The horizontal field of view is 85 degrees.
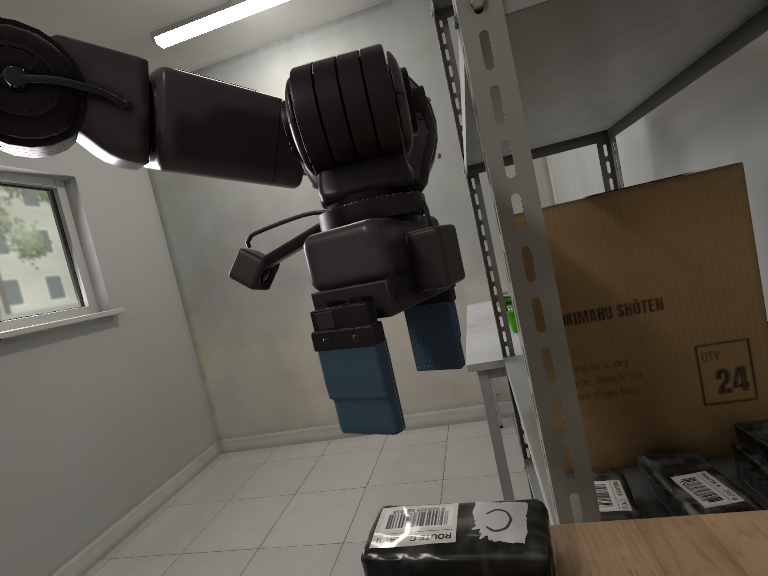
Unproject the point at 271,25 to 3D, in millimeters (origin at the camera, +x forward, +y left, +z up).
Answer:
(2435, 659, 1537)

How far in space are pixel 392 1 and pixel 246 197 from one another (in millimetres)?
1484

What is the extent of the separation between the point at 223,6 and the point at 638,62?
2.247 meters

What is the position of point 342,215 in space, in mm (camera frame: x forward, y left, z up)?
(239, 24, 42)

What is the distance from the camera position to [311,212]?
0.924 ft

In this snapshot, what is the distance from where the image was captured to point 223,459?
2.913 meters

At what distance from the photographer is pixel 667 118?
3.304 feet

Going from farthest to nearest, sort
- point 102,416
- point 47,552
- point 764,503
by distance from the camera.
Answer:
point 102,416 > point 47,552 > point 764,503

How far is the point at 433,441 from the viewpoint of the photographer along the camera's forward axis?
8.150 ft

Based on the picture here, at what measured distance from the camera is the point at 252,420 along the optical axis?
116.35 inches

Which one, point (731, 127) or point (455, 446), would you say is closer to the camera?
point (731, 127)

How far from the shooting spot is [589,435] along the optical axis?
2.017 ft

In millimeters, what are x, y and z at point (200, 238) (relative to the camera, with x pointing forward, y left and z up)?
(2868, 1266, 341)

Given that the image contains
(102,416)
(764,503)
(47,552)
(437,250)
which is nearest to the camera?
(437,250)

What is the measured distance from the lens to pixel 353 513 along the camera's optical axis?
6.386ft

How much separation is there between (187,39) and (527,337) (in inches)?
110.04

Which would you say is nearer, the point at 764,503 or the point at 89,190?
the point at 764,503

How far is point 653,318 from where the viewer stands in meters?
0.580

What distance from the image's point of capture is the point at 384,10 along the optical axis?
245.5 cm

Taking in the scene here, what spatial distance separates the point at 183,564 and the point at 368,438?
3.958ft

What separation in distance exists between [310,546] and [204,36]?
2728 mm

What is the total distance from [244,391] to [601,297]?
9.118 feet

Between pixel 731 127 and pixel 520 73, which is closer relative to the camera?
pixel 520 73
